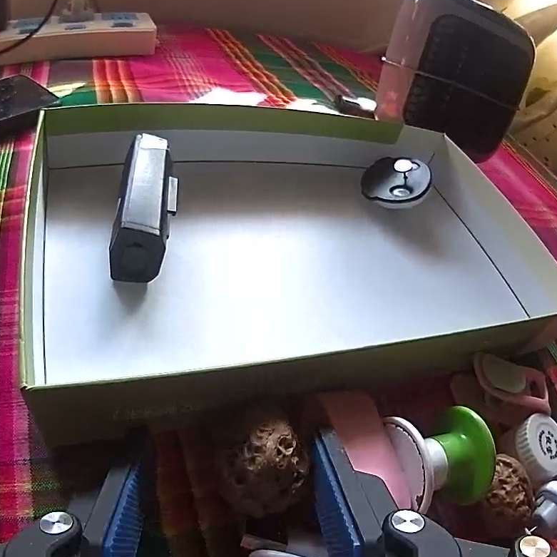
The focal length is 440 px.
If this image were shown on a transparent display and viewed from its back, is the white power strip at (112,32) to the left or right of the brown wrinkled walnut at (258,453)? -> right
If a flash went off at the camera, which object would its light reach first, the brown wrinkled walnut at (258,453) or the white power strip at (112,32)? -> the brown wrinkled walnut
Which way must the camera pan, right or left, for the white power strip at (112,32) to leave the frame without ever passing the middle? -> right
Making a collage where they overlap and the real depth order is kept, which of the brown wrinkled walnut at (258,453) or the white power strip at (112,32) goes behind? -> the white power strip
